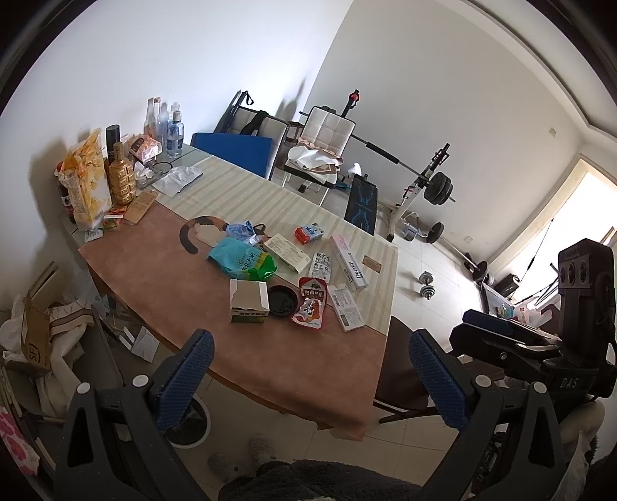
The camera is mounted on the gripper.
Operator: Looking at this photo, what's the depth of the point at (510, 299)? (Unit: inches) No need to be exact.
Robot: 100 inches
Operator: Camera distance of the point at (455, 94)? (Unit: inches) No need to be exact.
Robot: 60 inches
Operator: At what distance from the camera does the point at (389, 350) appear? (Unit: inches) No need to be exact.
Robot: 35 inches
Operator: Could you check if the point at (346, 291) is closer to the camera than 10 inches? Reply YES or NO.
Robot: NO
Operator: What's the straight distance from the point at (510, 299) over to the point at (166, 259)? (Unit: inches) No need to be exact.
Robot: 155 inches
